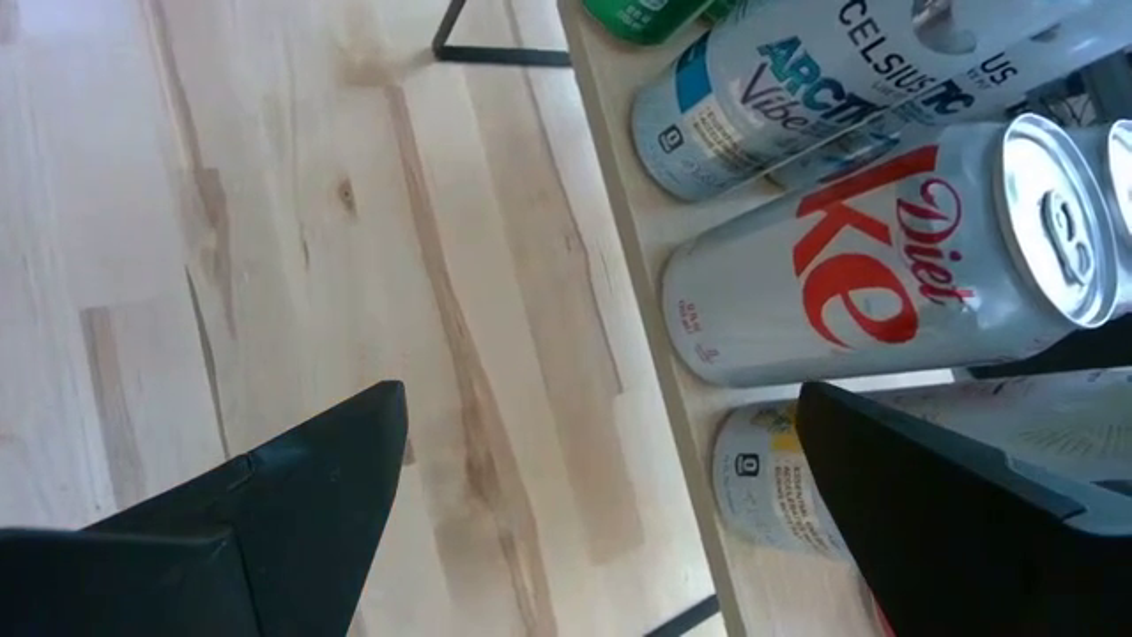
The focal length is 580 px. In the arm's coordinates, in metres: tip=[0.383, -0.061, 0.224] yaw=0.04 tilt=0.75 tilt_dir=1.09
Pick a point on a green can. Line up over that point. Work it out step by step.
Green can: at (630, 25)
Where the gripper would land: (400, 449)
Error right in the picture ≈ 0.050 m
Error up in the picture ≈ 0.164 m
Picture right, in the arm's axes = (cos(yaw), sin(yaw)) = (cos(0.04), sin(0.04)) = (0.999, 0.040)
Picture up, in the arm's axes = (-sin(yaw), cos(yaw)) = (-0.040, 0.999)
Move = error right · picture right + error up · picture up = 0.050 · (0.999, 0.040) + 0.164 · (-0.040, 0.999) = (0.043, 0.166) m
Target = tip + move = (0.383, -0.061) + (0.043, 0.166) = (0.426, 0.105) m
Distance to move = √(0.043² + 0.166²) = 0.171 m
Already lined up (within 0.02 m)? 0.171 ≥ 0.02, so no
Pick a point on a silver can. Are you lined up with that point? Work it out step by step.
Silver can: at (973, 98)
Where the gripper would land: (400, 449)
Error right in the picture ≈ 0.156 m
Error up in the picture ≈ 0.122 m
Picture right, in the arm's axes = (cos(yaw), sin(yaw)) = (cos(0.04), sin(0.04)) = (0.999, 0.040)
Picture up, in the arm's axes = (-sin(yaw), cos(yaw)) = (-0.040, 0.999)
Move = error right · picture right + error up · picture up = 0.156 · (0.999, 0.040) + 0.122 · (-0.040, 0.999) = (0.151, 0.128) m
Target = tip + move = (0.383, -0.061) + (0.151, 0.128) = (0.534, 0.067) m
Distance to move = √(0.151² + 0.128²) = 0.198 m
Lined up (within 0.02 m)? 0.198 ≥ 0.02, so no
